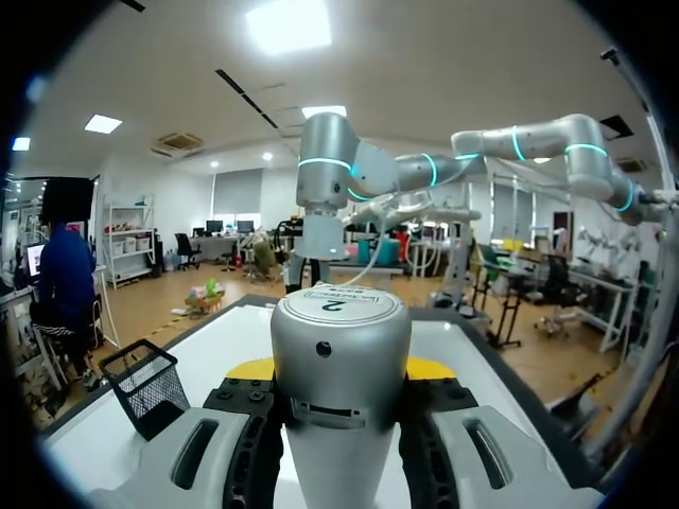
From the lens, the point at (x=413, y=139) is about 11.3 feet away.
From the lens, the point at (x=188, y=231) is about 14.8 feet away.
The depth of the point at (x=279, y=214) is 16.4 feet.
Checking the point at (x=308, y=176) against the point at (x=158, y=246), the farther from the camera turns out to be the point at (x=158, y=246).
